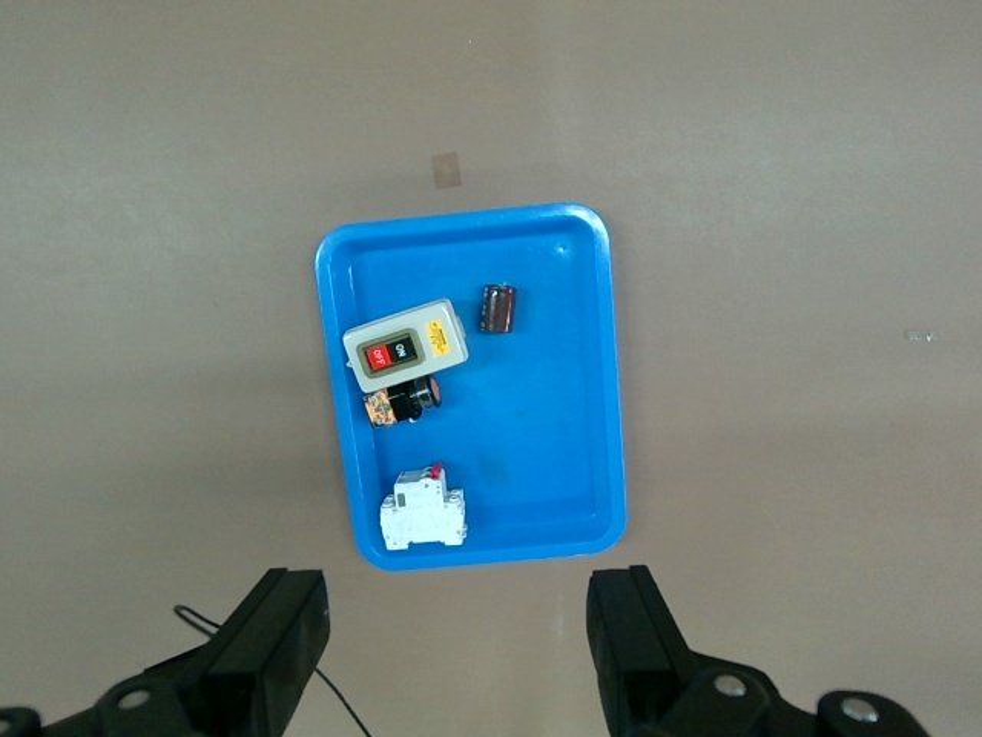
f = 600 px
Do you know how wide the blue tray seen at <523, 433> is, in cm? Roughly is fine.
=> 26 cm.
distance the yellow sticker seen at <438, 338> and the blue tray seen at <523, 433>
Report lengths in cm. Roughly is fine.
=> 14 cm.
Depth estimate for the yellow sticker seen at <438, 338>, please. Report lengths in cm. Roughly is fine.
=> 52 cm.
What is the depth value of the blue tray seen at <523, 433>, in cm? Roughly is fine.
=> 59 cm.
